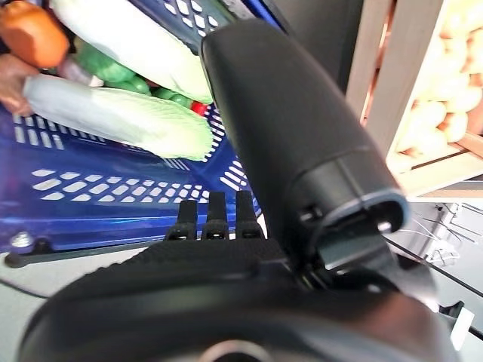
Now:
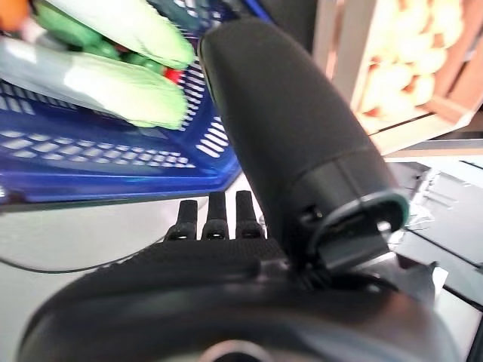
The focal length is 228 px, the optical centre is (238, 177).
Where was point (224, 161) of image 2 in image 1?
hidden
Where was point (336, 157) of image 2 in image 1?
on the gripper
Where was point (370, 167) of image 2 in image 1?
on the gripper
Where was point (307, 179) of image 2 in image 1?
on the gripper
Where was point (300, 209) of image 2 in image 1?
on the gripper
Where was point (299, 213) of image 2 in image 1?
on the gripper
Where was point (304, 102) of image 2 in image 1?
on the gripper
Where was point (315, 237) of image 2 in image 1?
on the gripper
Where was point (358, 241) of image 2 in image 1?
on the gripper
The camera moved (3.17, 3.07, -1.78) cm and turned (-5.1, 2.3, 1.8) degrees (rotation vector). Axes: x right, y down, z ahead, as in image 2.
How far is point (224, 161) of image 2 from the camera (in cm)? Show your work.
Match in image 1: hidden, so can't triangulate
Depth ≈ 45.7 cm
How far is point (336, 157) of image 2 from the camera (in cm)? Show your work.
Match in image 1: it moves with the camera, so can't triangulate
Depth ≈ 5.3 cm
